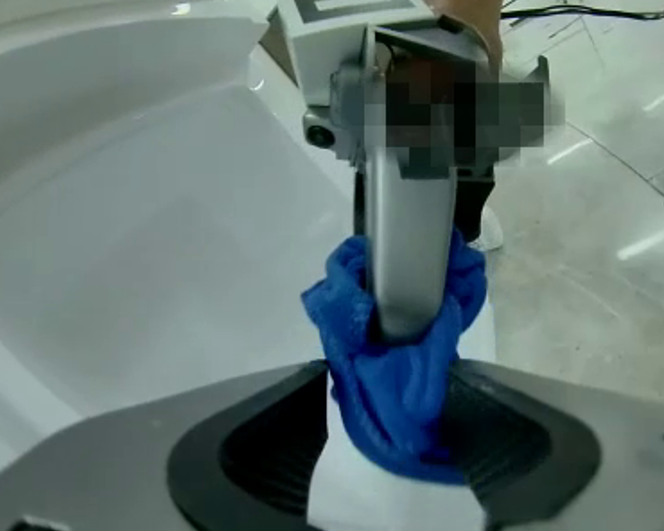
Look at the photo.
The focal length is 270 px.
The spot at [218, 375] — depth?
~28 cm.
How much distance separates the camera from the spot at [594, 226]?
~24 cm.
Can you tell how far the spot at [354, 377] is from the camera?
~9 cm.
